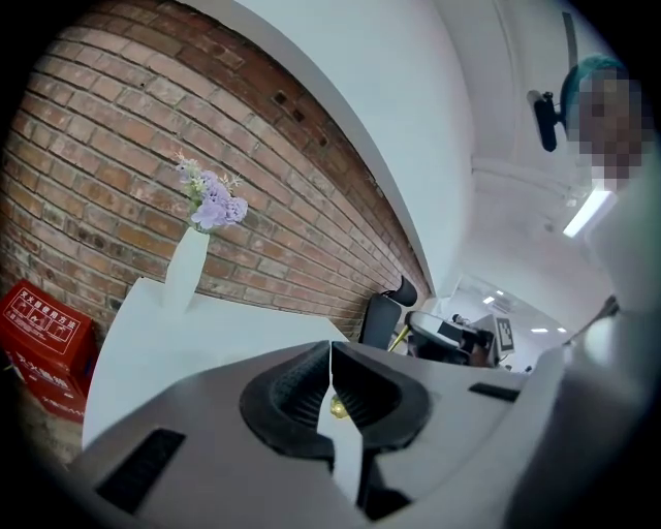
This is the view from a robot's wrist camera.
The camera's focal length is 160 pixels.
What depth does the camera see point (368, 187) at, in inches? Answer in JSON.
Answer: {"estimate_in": 25.9}
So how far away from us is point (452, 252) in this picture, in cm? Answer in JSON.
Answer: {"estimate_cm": 193.0}
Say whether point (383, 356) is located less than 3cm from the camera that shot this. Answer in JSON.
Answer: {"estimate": false}
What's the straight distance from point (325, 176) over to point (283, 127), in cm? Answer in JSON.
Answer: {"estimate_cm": 21.5}
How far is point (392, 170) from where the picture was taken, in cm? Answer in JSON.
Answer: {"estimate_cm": 50.8}
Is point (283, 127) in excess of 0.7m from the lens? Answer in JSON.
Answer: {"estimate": false}
